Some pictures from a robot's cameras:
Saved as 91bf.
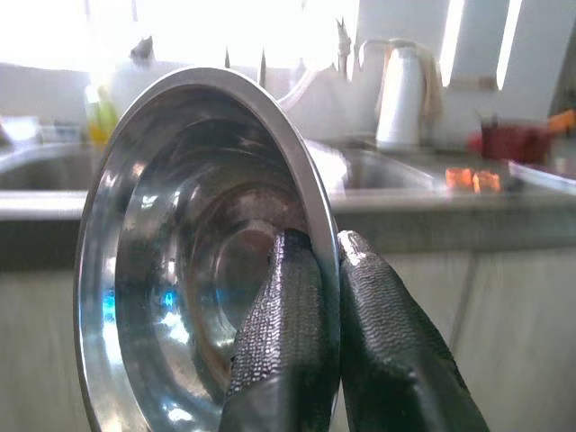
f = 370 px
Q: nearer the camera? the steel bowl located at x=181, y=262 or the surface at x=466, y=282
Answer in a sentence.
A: Of the steel bowl located at x=181, y=262 and the surface at x=466, y=282, the one in front from the camera's view is the steel bowl located at x=181, y=262.
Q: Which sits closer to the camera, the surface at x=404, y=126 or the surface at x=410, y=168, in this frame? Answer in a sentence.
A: Looking at the surface at x=404, y=126 and the surface at x=410, y=168, the camera sits closer to the surface at x=410, y=168.
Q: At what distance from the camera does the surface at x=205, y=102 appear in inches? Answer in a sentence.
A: The photo places the surface at x=205, y=102 at a depth of 5.1 in.
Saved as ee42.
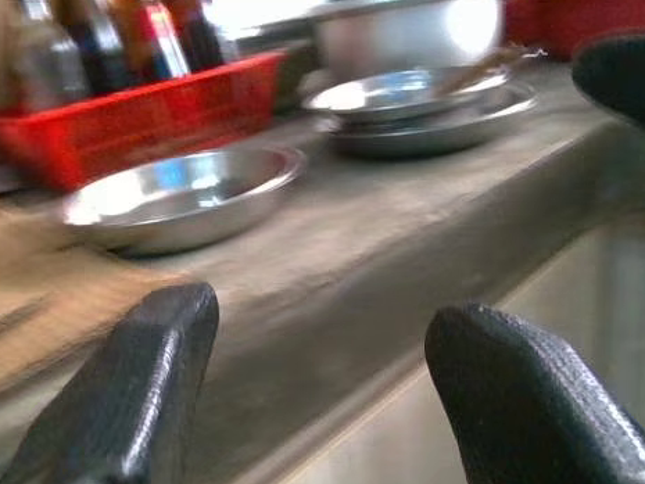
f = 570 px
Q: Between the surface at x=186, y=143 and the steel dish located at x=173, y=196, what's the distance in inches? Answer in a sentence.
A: As the crow flies, the surface at x=186, y=143 to the steel dish located at x=173, y=196 is 7.1 in.
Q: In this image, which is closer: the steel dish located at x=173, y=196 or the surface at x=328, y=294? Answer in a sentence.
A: For the steel dish located at x=173, y=196 versus the surface at x=328, y=294, closer to the camera is the surface at x=328, y=294.
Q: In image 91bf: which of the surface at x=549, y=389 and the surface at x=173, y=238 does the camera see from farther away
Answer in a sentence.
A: For the surface at x=549, y=389 versus the surface at x=173, y=238, the deeper object is the surface at x=549, y=389.
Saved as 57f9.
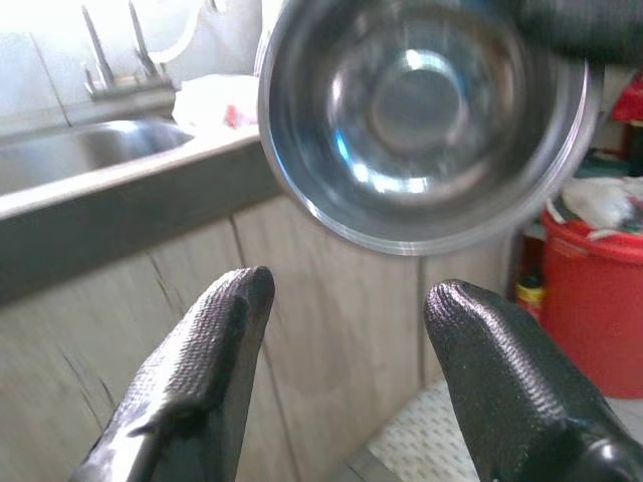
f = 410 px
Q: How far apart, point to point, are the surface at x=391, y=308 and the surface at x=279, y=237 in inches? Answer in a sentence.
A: The direct distance between the surface at x=391, y=308 and the surface at x=279, y=237 works out to 15.0 in.
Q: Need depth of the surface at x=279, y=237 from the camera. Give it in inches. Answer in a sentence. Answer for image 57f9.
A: The camera's distance to the surface at x=279, y=237 comes out to 25.1 in.
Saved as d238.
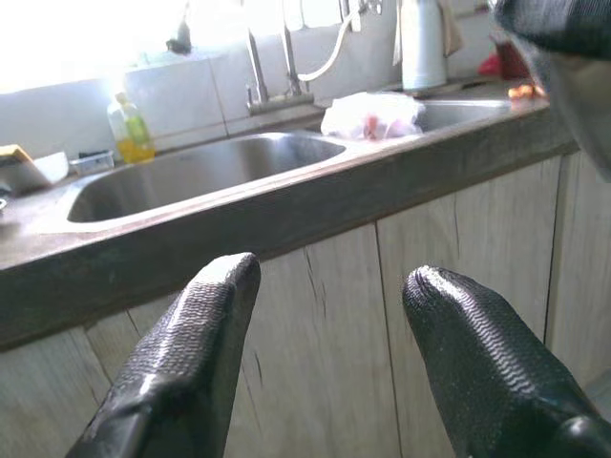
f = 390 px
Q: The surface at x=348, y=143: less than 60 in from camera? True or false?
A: true
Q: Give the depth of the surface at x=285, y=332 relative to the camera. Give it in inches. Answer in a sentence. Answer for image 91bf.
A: The distance from the camera to the surface at x=285, y=332 is 2.4 in.
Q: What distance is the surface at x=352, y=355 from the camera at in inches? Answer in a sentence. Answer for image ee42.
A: The camera sees the surface at x=352, y=355 at a depth of 11.9 in.
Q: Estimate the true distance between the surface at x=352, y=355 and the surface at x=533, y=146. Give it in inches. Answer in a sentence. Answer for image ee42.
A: Taking depth into account, the surface at x=352, y=355 and the surface at x=533, y=146 are 8.7 in apart.
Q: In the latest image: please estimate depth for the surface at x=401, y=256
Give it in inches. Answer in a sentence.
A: The surface at x=401, y=256 sits 23.1 in from the camera.
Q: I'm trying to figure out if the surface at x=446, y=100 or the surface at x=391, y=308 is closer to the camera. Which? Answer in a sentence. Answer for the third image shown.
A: From the camera's viewpoint, the closer of the surface at x=446, y=100 and the surface at x=391, y=308 is the surface at x=446, y=100.
